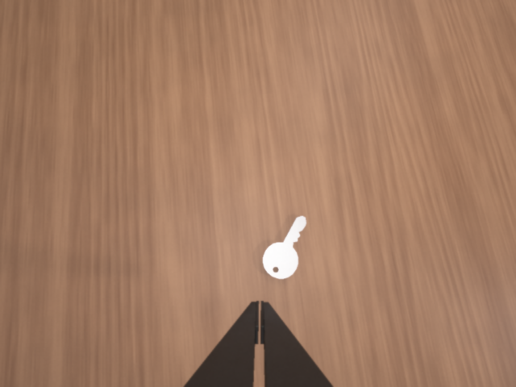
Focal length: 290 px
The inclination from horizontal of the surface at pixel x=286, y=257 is 0°.
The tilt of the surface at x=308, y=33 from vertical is 90°.
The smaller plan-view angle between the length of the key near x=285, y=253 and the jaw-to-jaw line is 52°.
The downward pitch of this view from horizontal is 77°.
